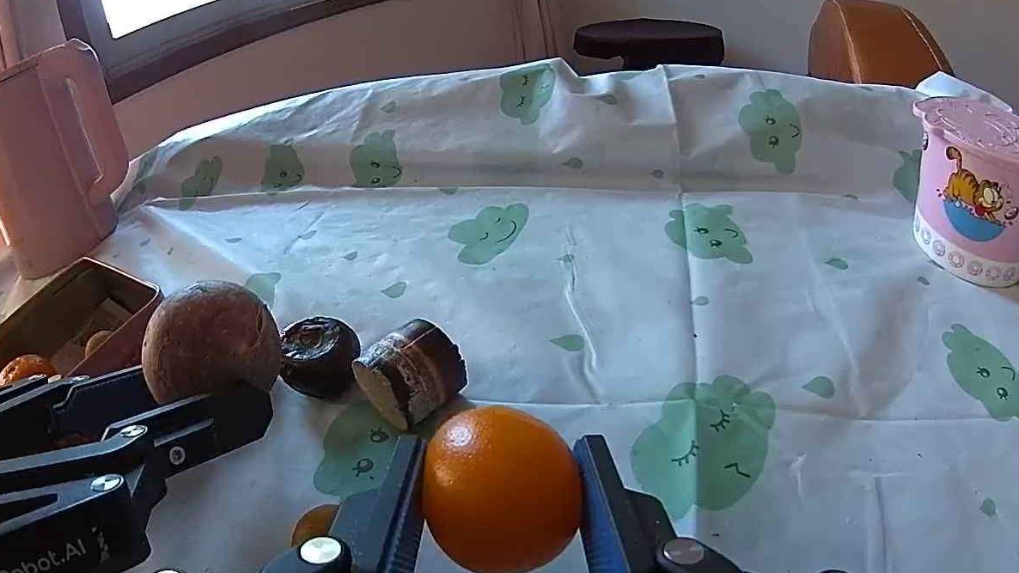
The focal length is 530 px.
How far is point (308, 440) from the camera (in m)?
0.20
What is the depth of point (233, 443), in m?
0.14
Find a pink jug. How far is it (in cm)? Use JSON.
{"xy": [48, 216], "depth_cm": 37.3}
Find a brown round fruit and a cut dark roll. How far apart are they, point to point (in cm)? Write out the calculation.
Brown round fruit: pixel (210, 336), depth: about 14.1 cm
Cut dark roll: pixel (411, 371), depth: about 18.2 cm
Gap in the image plane: about 5.7 cm
Depth gap = 18.2 - 14.1 = 4.1 cm
Straight-line distance = sqrt(gap in the image plane^2 + depth gap^2) = sqrt(5.7^2 + 4.1^2) = 7.0 cm
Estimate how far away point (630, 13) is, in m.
2.10
